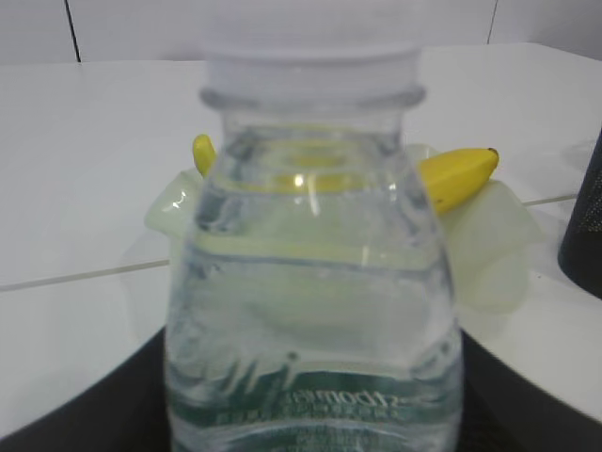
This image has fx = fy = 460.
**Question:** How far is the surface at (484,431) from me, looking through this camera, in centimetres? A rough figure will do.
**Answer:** 7 centimetres

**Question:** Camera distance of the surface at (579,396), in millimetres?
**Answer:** 221 millimetres

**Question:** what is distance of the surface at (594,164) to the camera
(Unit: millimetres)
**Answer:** 279 millimetres

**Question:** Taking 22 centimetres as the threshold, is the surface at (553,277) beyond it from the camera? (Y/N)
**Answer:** Y

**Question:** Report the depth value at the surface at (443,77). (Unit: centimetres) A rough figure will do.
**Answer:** 72 centimetres

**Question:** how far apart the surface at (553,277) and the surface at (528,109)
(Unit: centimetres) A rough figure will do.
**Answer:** 36 centimetres

